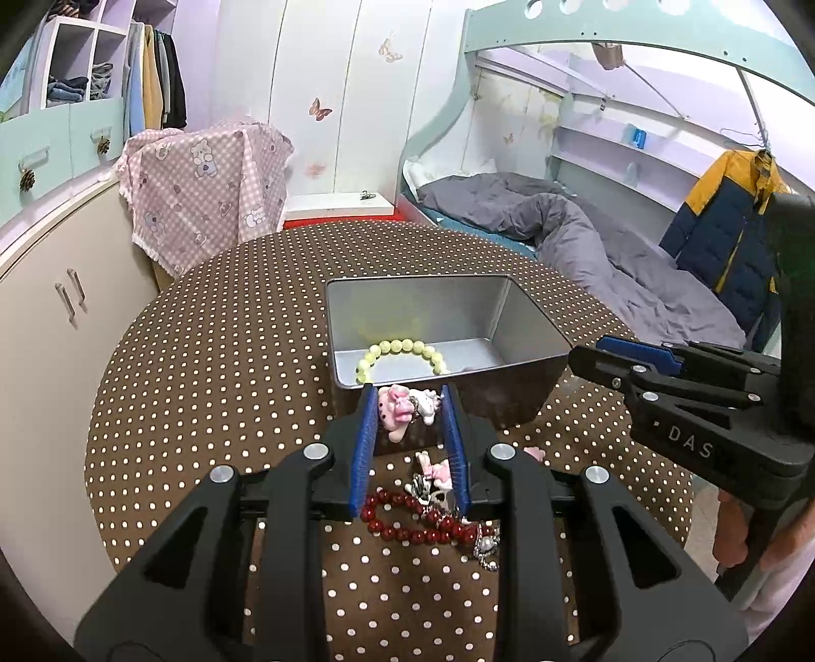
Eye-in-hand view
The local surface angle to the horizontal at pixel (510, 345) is 88 degrees.
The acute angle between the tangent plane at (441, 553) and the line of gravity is 90 degrees.
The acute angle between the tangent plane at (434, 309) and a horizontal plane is 88 degrees.
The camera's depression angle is 40 degrees.
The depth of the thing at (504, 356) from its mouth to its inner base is 61 mm.
